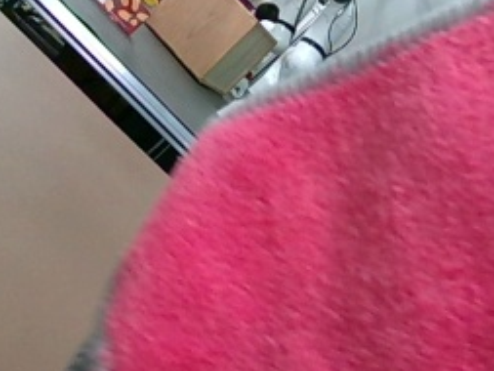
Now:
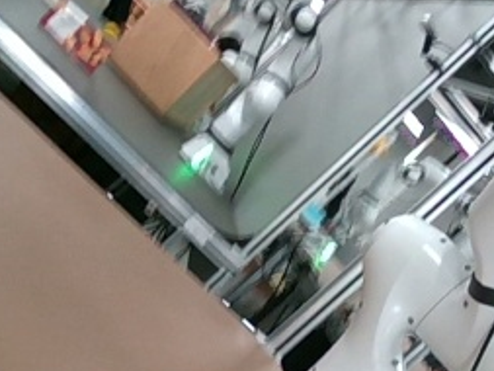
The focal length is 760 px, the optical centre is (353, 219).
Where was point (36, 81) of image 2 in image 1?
[78, 43]
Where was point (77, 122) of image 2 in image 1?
[119, 83]
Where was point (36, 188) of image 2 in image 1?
[73, 138]
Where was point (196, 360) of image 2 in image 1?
hidden
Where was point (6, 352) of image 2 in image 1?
[42, 285]
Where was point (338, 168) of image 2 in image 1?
hidden
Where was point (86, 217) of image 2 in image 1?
[123, 169]
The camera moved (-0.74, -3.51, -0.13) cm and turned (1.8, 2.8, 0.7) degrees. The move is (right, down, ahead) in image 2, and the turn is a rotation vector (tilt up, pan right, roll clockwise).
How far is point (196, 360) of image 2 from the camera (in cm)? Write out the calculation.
Match in image 1: hidden, so can't triangulate
Depth by eye ≈ 113.8 cm
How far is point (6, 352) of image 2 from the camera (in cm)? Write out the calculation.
Match in image 1: (42, 285)
Lens distortion: small
Without the rotation = (42, 285) rotated by (-1.8, -2.8, -0.7) degrees = (-2, 315)
Shift in y = 315 - 352 = -37 px
Pixels from centre = 315 - 219 = 96 px
Depth = (focal length · move down - pixels from centre · move ahead) / shift = (760 · (-3.51) - 96 · (-0.13)) / (-37) = (-2667.6 - (-12.48)) / (-37) = -2655.12 / (-37) = 71.8 cm
